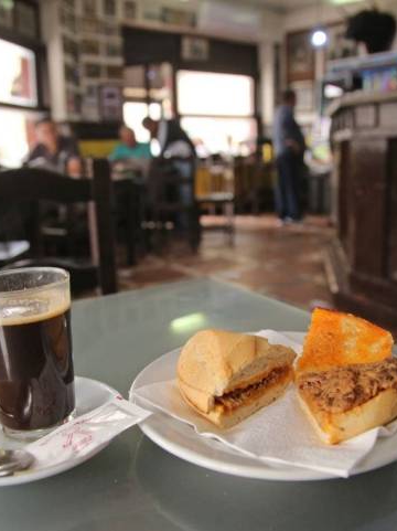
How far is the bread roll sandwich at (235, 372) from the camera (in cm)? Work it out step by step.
Opposite edges: (175, 378), (293, 378)
Physical size ≈ 13.4 cm
Size in the image = 293 - 175 = 118 px
Focal length ≈ 520 px
Distance = focal length × physical size / size in the image = 520 × 13.4 / 118 = 59.1 cm
